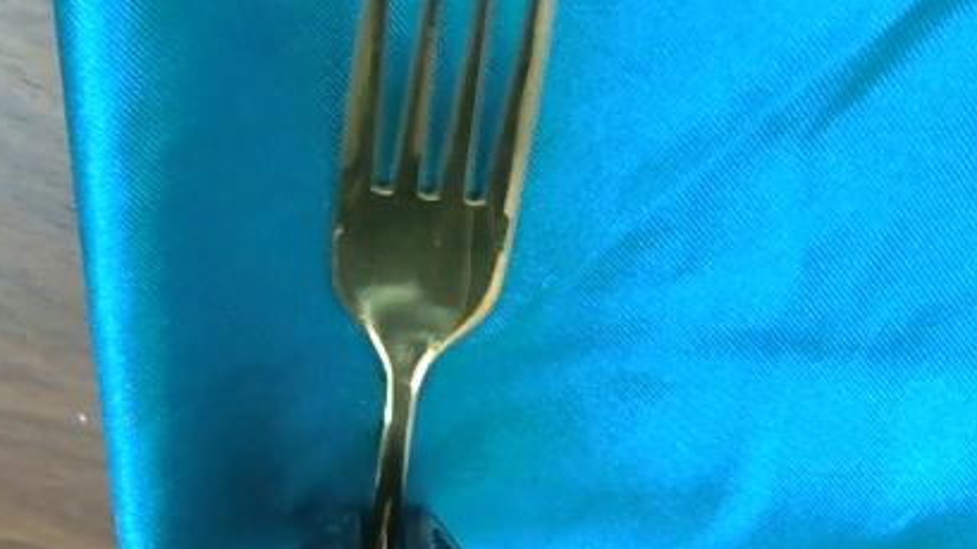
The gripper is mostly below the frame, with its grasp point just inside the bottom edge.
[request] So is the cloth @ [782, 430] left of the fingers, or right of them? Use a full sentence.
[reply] Relative to my fingers, the cloth @ [782, 430] is on my right.
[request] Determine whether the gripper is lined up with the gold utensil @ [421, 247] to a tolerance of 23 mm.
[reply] No.
